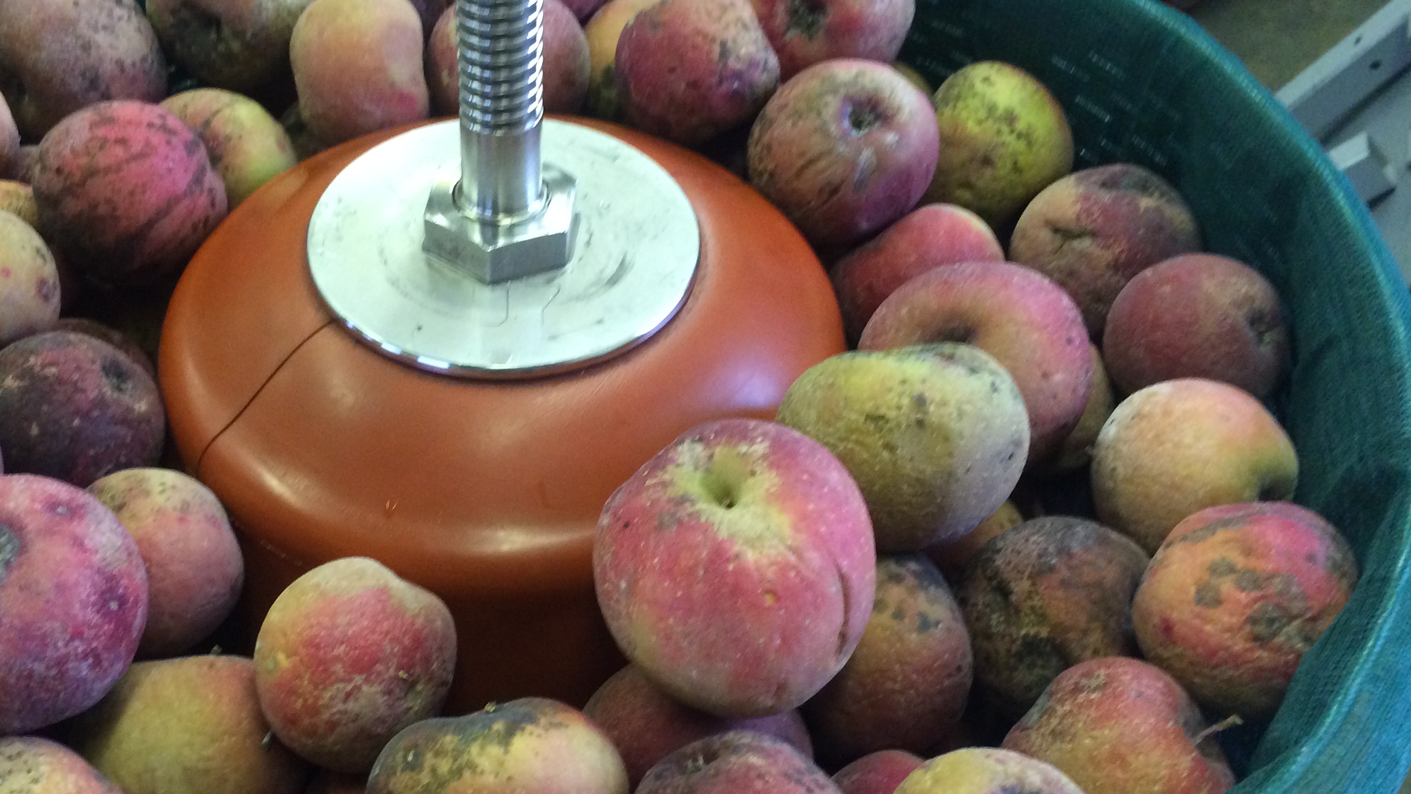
Question: the apple seen at (735, 567), width
Use cm. Digits only.
Answer: 7.8

Question: Tell me how far into the scene the apple with blemish seen at (3, 605) sits, measured from the camera. Use cm. Digits only.
Answer: 62.3

Question: What's the physical length of the metal disc (cm)? Digits only.
Answer: 13.2

Question: Which of the apple seen at (735, 567) and the metal disc is the camera farther from?
Answer: metal disc

